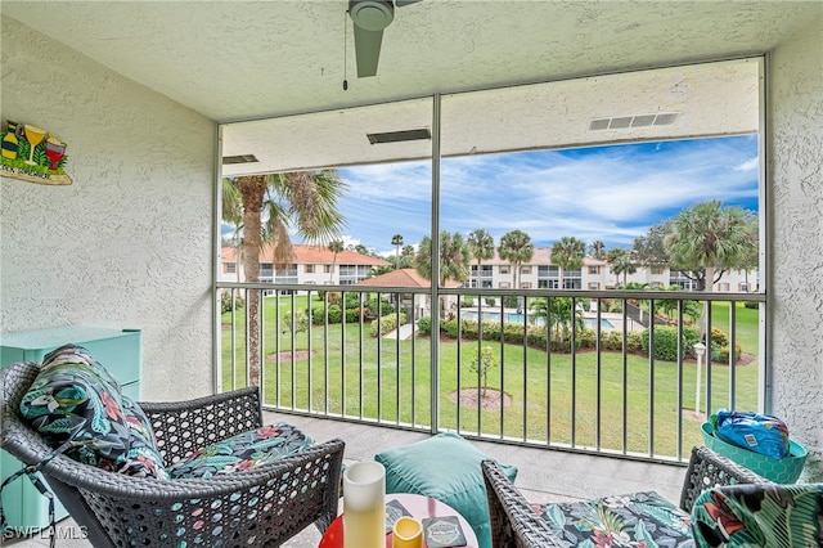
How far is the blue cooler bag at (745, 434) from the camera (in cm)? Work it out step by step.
Endpoints: (710, 418), (789, 442)
Physical size ≈ 40.8 cm
Apparent size = √((789 - 710)² + (442 - 418)²) = 83 px
Focal length ≈ 350 px
Depth = focal length × physical size / apparent size = 350 × 40.8 / 83 = 172.0 cm
